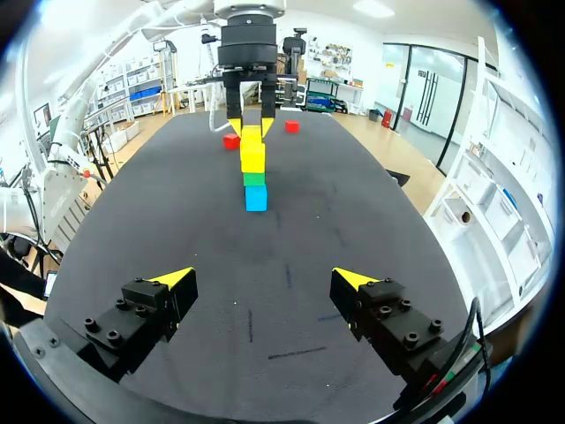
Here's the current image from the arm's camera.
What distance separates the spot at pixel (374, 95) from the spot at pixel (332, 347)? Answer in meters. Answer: About 5.423 meters.
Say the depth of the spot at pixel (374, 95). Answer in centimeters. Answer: About 373.9 centimeters.
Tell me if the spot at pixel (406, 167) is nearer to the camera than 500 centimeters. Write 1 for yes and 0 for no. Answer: 1
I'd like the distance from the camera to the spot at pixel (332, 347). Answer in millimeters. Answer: About 138 millimeters.
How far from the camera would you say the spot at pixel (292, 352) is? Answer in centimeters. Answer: About 13.6 centimeters.
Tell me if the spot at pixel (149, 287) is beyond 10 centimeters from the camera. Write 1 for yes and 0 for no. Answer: 0
